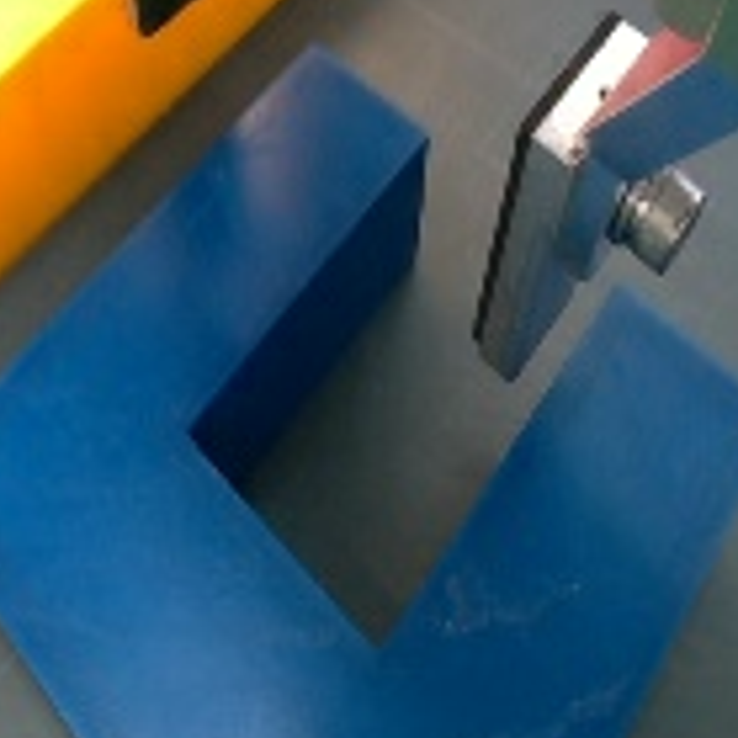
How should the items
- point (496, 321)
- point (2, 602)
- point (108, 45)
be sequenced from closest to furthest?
point (2, 602), point (496, 321), point (108, 45)

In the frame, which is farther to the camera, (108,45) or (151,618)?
(108,45)

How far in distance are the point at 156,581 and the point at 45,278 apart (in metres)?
0.080

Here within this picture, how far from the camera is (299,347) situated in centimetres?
15.5

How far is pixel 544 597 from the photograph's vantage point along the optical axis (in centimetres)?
12.4

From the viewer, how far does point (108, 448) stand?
130mm

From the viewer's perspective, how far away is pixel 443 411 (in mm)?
170

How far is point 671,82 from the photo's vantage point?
0.101m

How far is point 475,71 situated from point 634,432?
97 millimetres

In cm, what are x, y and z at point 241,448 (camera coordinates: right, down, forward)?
(-2.4, 1.1, 15.3)

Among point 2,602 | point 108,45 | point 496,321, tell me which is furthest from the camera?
point 108,45

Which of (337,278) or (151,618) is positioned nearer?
(151,618)

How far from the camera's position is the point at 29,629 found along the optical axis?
11.8 centimetres

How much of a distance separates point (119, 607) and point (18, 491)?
2.3 centimetres

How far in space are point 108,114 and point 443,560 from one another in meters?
0.112

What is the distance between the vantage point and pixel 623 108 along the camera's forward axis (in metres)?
0.107

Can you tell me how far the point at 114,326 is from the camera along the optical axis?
0.139 meters

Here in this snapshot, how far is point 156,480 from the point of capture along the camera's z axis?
0.128m

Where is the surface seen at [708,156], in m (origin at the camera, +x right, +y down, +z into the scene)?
(0.078, -0.037, 0.199)

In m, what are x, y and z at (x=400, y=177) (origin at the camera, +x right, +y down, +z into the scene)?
(0.006, -0.027, 0.157)

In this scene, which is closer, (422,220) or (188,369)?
(188,369)

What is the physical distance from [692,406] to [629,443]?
0.012 meters

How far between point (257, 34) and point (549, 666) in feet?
0.469
